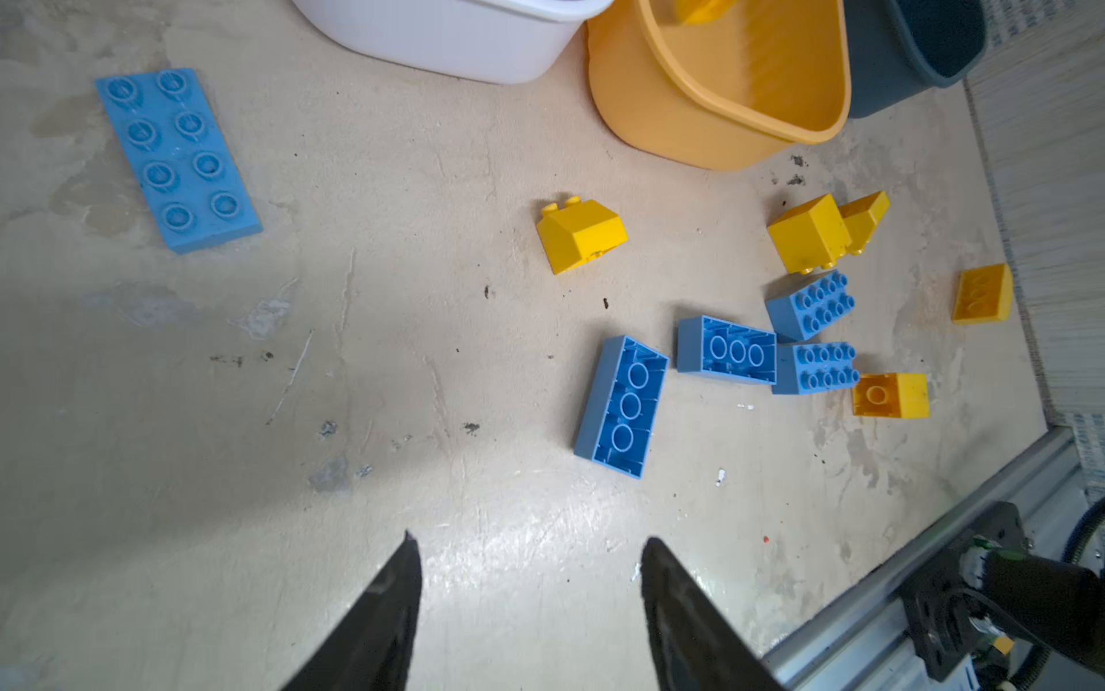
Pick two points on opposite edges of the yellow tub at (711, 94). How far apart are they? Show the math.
True size ≈ 16.4 cm
Opposite edges: (590, 84), (850, 84)
Apparent size = 850 - 590 = 260 px
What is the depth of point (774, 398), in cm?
27.7
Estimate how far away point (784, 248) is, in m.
0.291
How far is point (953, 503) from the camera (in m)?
0.352
